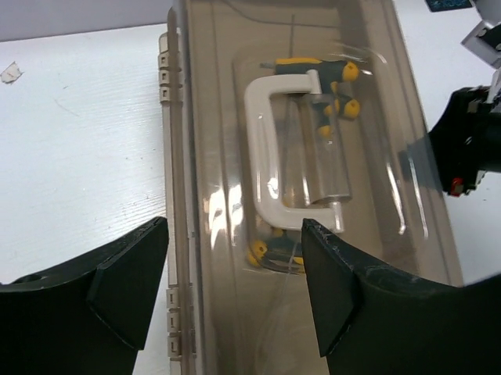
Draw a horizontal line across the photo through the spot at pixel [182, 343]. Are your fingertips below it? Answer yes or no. No
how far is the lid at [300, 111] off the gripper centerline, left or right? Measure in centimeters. right 4.7
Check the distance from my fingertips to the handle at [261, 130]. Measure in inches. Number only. 3.4
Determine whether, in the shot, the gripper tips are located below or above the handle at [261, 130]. Below
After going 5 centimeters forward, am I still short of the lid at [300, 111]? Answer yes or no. Yes
